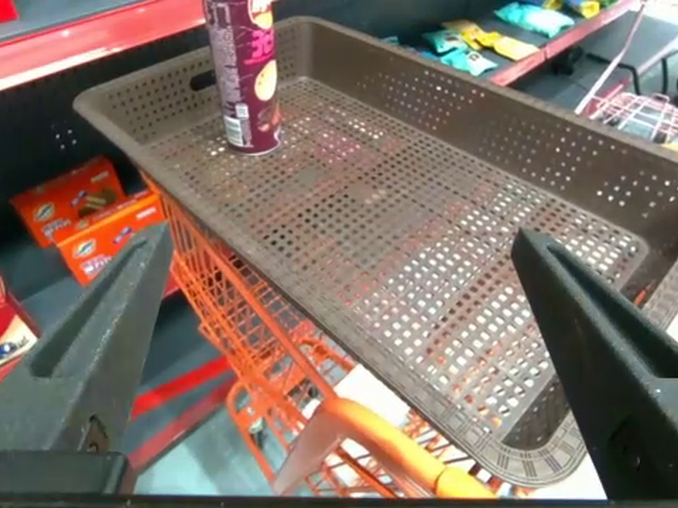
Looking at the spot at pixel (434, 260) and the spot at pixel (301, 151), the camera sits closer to the spot at pixel (434, 260).
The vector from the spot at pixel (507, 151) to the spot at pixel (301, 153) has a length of 24.4 centimeters.
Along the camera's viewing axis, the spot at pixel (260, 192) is 51.0 centimeters out.
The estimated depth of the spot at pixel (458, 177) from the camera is 54.8 centimeters.
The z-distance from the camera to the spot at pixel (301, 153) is 56.2 centimeters.
